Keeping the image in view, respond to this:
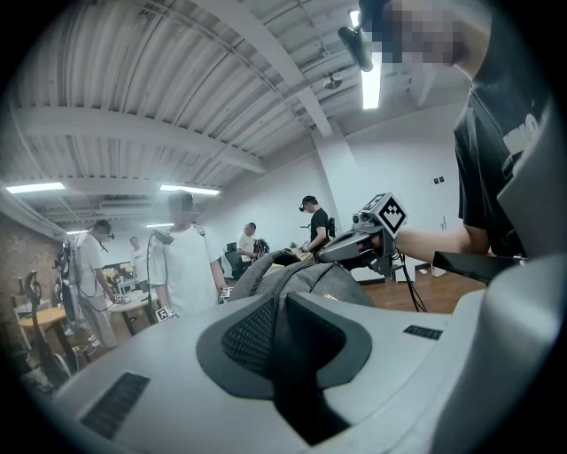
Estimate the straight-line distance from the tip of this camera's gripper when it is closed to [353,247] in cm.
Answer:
16.5

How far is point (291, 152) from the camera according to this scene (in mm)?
2731

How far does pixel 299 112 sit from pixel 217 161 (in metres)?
1.931

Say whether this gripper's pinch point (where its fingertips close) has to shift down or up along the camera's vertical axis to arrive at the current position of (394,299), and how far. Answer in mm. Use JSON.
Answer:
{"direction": "down", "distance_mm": 1027}

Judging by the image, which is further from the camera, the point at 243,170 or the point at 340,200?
the point at 243,170

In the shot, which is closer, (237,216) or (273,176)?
(273,176)

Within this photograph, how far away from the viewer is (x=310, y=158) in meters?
2.580

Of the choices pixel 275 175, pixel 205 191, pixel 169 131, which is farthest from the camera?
pixel 275 175

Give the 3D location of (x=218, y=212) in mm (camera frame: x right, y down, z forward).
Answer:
(-1992, -368, 4040)

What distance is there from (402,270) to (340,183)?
70.62 inches

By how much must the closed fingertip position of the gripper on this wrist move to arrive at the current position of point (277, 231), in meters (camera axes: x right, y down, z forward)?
(-0.079, 0.134, 3.007)

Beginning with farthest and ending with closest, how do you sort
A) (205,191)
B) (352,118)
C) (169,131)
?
(205,191)
(352,118)
(169,131)

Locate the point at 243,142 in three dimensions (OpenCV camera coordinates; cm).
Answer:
(-73.1, -159.1, 232.3)

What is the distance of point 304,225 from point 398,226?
262.1 cm

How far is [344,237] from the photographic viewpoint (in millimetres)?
277

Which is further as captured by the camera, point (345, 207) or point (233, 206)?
point (233, 206)

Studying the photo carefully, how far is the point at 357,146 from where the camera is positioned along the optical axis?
2.058 metres

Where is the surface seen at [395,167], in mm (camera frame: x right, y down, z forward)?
(1971, -975, 1778)

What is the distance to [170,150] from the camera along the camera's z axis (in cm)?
176.4

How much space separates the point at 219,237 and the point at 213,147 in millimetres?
2958

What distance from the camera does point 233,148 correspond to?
2.291 metres

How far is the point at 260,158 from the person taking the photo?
3.031 m

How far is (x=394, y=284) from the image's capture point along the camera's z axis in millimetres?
1733

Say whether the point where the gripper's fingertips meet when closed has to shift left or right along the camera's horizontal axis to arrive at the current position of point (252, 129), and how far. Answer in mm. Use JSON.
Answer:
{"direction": "left", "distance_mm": 514}

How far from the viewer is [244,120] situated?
1762 millimetres

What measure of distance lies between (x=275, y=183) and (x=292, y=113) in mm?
1533

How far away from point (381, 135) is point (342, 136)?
732 mm
